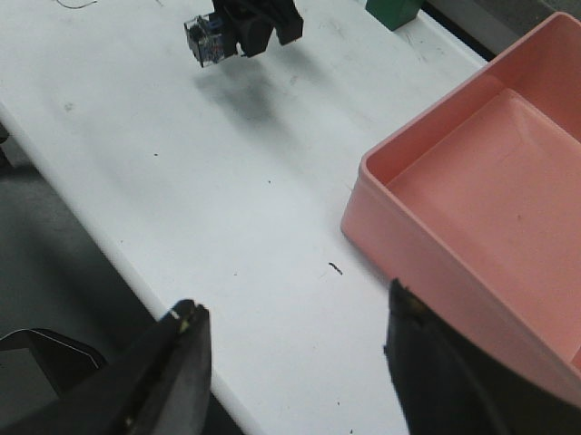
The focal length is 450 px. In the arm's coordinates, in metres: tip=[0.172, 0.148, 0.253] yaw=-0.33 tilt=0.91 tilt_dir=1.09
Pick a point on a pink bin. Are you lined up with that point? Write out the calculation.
Pink bin: pixel (465, 206)
Going straight down, the gripper lands at: (237, 421)
Gap right in the picture ~ 0.210 m
Gap up in the picture ~ 0.189 m
Picture right, in the arm's axes = (cos(yaw), sin(yaw)) = (cos(-0.33), sin(-0.33)) = (0.946, -0.324)
Picture up, in the arm's axes = (-sin(yaw), cos(yaw)) = (0.324, 0.946)
Move = gap right * picture right + gap up * picture up = 0.210 * (0.946, -0.324) + 0.189 * (0.324, 0.946) = (0.260, 0.111) m
New position = tip + move = (0.172, 0.148) + (0.260, 0.111) = (0.432, 0.259) m
Distance to move = sqrt(0.260**2 + 0.111**2) = 0.283 m
Lined up (within 0.02 m)? 0.283 >= 0.02, so no
